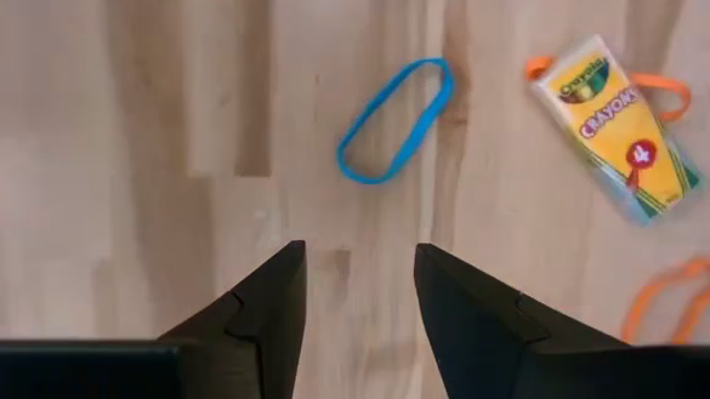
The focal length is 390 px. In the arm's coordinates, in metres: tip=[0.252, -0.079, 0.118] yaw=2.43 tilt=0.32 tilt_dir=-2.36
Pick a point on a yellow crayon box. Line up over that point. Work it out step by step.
Yellow crayon box: pixel (619, 129)
Going straight down, the gripper lands at: (338, 226)
Gap right in the picture ≈ 0.138 m
Gap up in the picture ≈ 0.050 m
Picture right, in the arm's axes = (cos(yaw), sin(yaw)) = (cos(2.43), sin(2.43)) = (-0.757, 0.653)
Picture up, in the arm's axes = (-sin(yaw), cos(yaw)) = (-0.653, -0.757)
Move = gap right · picture right + gap up · picture up = 0.138 · (-0.757, 0.653) + 0.050 · (-0.653, -0.757) = (-0.137, 0.052) m
New position = tip + move = (0.252, -0.079) + (-0.137, 0.052) = (0.115, -0.027) m
Distance to move = √((-0.137)² + 0.052²) = 0.147 m
Lined up already (within 0.02 m)? 0.147 ≥ 0.02, so no
